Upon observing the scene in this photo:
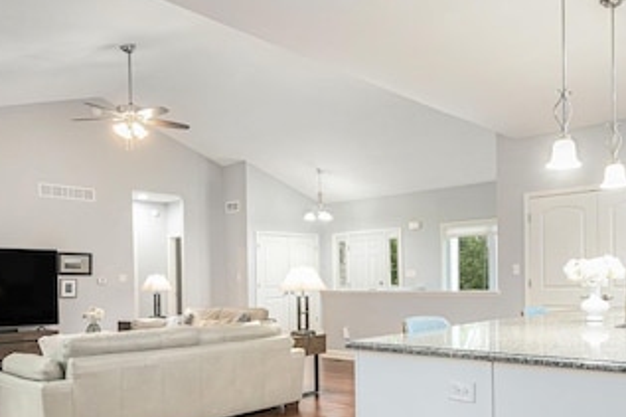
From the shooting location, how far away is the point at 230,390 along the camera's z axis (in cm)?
475

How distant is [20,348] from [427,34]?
6835 millimetres

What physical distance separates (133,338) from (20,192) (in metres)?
5.36

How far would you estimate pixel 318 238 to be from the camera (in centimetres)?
1195

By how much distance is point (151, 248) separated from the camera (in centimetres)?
1119

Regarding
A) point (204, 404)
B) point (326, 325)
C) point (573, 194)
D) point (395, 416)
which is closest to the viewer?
point (395, 416)

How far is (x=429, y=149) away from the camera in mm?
8796

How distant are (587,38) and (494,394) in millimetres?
2719

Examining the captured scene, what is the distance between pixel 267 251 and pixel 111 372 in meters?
6.92

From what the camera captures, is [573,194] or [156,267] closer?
[573,194]

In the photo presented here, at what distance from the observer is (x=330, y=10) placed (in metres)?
3.57

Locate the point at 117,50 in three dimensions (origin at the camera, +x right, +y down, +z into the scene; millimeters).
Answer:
(-2189, -1774, 7339)

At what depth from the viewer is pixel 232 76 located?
26.4ft

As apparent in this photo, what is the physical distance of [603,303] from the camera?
3.41m

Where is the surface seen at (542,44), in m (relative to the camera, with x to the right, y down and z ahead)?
(1.54, -1.09, 3.95)

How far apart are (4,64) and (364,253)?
658cm

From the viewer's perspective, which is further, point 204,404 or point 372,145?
point 372,145

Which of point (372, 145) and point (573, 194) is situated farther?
point (372, 145)

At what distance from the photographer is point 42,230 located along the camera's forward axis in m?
8.99

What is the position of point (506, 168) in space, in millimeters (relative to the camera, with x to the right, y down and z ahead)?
(2209, -440, 6650)

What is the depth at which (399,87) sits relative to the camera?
4.99 m

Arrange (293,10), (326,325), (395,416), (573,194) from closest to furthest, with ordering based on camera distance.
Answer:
(395,416), (293,10), (573,194), (326,325)

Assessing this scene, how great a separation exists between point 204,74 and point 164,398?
15.9ft
